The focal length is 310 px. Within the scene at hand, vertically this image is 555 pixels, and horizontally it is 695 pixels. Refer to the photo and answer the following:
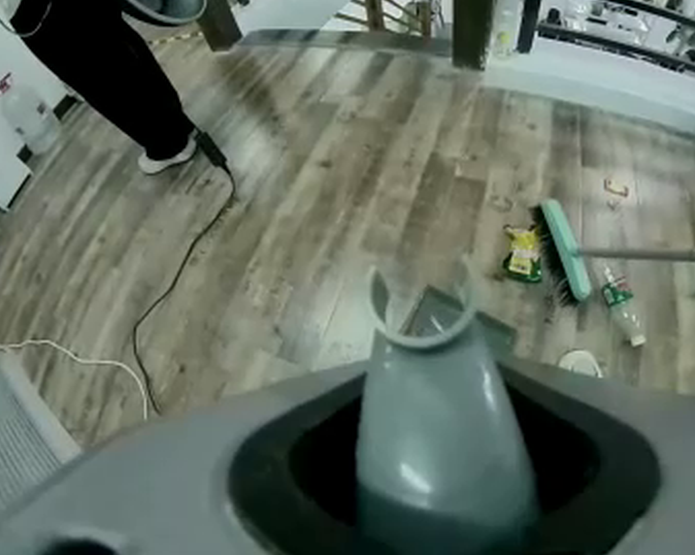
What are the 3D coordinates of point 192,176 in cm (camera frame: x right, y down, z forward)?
(-59.5, -35.3, 112.6)

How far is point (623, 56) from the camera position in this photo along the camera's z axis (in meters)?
0.730

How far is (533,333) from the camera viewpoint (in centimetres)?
66.1

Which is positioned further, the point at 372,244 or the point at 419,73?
the point at 419,73

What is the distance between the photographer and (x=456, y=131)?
907 mm

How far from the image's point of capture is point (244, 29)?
1478 millimetres

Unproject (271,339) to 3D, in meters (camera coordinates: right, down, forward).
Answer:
(-0.197, 0.160, 0.833)

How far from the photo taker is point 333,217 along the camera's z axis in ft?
2.976

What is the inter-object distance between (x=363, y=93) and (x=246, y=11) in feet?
3.749

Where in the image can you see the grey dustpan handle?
(440, 430)

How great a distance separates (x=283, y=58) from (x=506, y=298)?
1.445 m

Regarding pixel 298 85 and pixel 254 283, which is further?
pixel 298 85

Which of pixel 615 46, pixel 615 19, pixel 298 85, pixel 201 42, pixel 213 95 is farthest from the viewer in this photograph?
pixel 615 19

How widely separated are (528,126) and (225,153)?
3.660 feet

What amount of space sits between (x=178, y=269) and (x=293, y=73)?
0.947 metres

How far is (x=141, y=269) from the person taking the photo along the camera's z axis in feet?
3.386

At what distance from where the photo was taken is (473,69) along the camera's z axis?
98.7cm

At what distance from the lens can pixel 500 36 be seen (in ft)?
2.572
